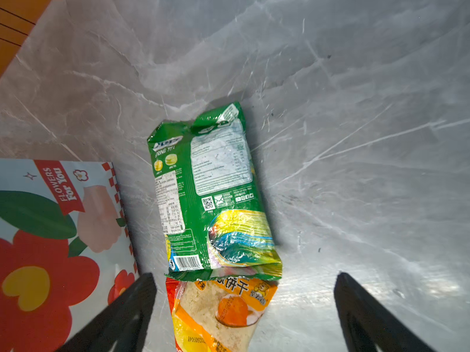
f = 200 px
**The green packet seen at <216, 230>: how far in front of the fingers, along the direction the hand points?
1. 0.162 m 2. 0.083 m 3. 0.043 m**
2. 0.083 m

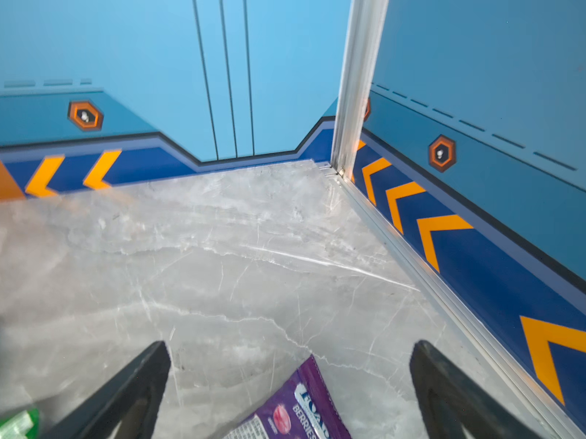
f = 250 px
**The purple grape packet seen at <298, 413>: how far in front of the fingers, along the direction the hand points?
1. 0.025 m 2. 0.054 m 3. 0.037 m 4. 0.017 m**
3. 0.037 m

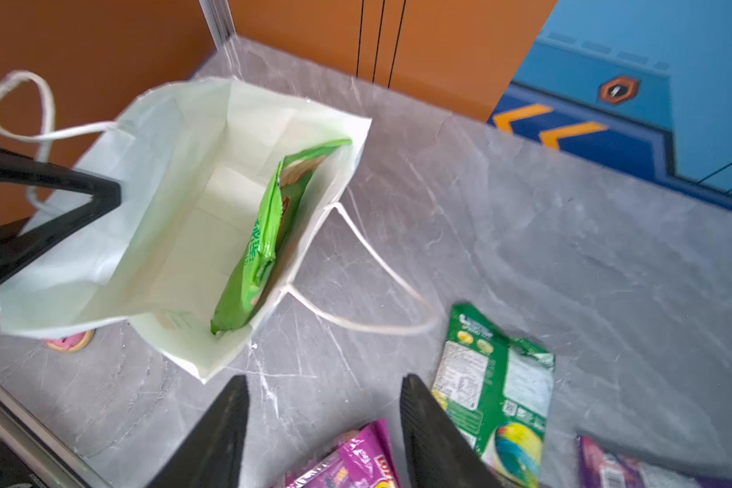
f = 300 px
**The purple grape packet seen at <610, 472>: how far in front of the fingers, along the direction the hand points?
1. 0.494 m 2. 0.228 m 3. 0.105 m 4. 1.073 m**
3. 0.105 m

